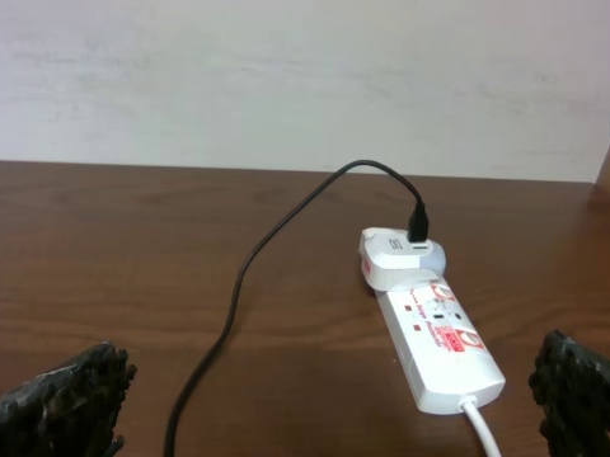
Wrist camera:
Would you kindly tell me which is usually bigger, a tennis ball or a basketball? A basketball is bigger than a tennis ball.
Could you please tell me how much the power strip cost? I'm sorry, but I can't tell its price from a photo.
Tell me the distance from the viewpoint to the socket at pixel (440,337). 307 mm
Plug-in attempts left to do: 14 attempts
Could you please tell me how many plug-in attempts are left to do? There are 14 attempts left to do.
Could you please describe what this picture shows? A white power strip with a plug adapter on it lies on a brown wooden surface, with a black cable plugged into the top of the adapter and dark gripper fingers at the lower edges.
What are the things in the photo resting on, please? A brown wooden surface.
